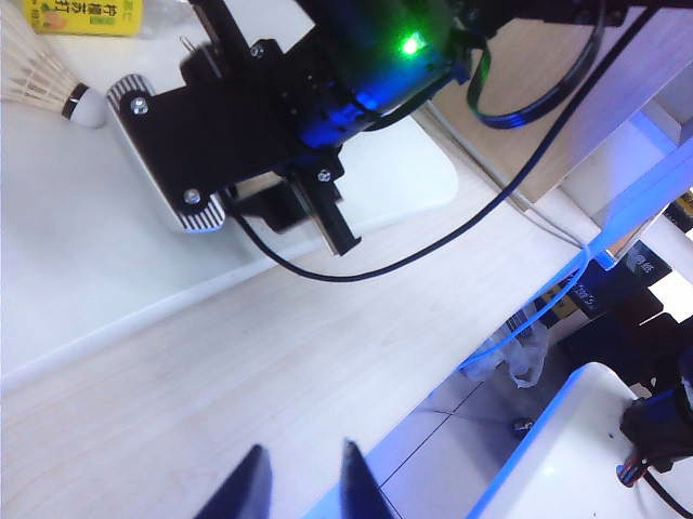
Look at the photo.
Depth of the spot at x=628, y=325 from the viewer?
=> 149.1cm
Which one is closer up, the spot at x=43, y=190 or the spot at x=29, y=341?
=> The spot at x=29, y=341
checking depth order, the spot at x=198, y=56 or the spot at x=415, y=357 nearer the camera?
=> The spot at x=198, y=56
